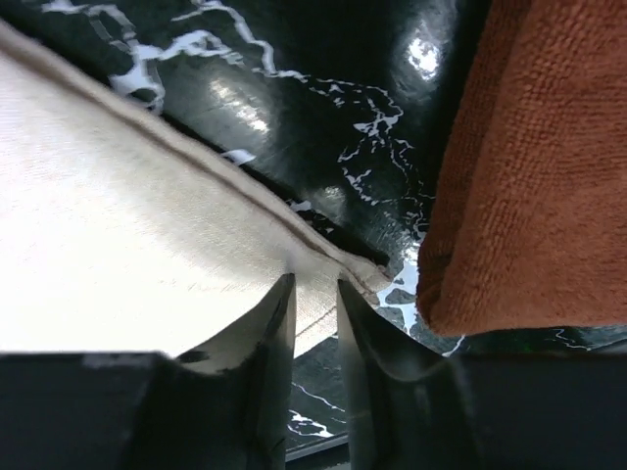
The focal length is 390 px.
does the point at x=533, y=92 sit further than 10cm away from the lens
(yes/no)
no
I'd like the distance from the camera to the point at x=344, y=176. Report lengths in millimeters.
121mm
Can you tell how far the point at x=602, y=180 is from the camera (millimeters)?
80mm
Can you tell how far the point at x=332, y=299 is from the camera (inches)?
6.1in
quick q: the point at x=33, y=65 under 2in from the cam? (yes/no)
no
